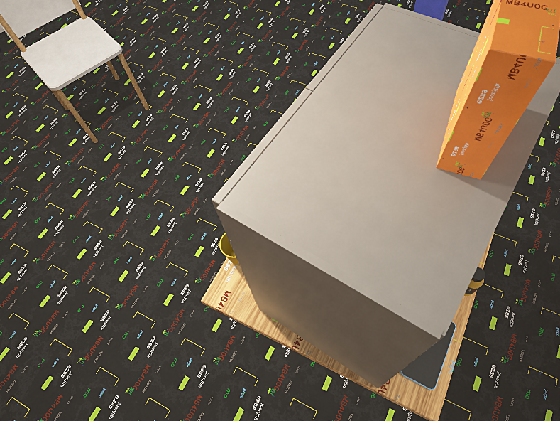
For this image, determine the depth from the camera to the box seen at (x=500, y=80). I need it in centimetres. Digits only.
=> 41
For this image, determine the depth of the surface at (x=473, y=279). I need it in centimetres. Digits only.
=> 89
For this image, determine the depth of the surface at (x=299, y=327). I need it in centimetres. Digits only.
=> 86
